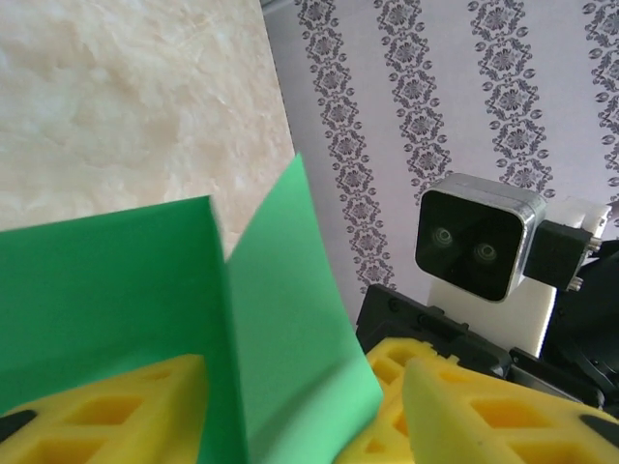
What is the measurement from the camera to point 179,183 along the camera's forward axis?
1.299 ft

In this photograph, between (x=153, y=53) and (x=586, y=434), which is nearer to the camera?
(x=586, y=434)

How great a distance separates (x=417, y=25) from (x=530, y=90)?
0.642 feet

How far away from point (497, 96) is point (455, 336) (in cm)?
53.3

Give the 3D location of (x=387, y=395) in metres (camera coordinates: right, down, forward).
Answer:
(0.026, 0.049, 0.116)

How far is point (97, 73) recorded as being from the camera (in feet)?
1.072

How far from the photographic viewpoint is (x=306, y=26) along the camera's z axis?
2.162 ft

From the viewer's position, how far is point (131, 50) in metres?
0.364

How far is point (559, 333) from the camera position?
18.3 cm

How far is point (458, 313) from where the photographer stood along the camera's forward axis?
0.527ft

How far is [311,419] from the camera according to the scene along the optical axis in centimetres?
9.7

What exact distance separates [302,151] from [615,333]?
1.922 ft

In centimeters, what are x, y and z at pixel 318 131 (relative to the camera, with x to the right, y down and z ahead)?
(2.8, -18.6, 68.5)

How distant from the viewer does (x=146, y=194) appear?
0.355 meters

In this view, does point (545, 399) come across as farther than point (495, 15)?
No

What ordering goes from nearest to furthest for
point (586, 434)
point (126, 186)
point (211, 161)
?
point (586, 434) → point (126, 186) → point (211, 161)

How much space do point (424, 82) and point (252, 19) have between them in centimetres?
28.8
